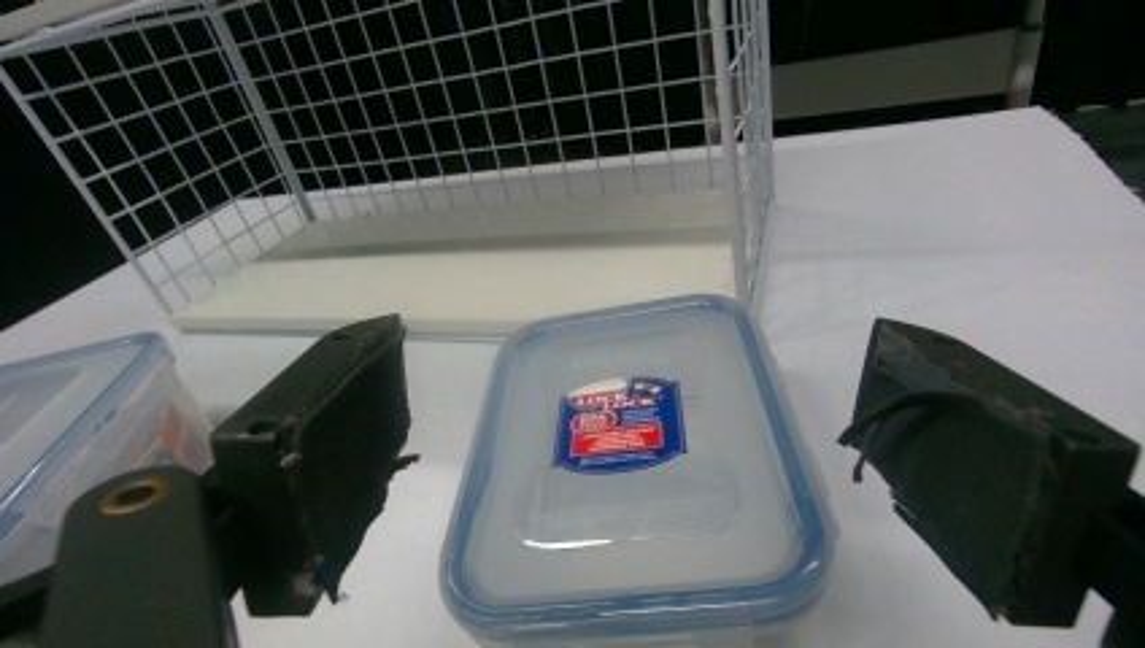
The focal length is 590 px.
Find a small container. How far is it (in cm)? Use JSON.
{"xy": [641, 535], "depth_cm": 13.9}
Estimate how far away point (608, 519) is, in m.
0.145
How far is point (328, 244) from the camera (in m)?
0.461
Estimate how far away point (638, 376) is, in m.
0.187
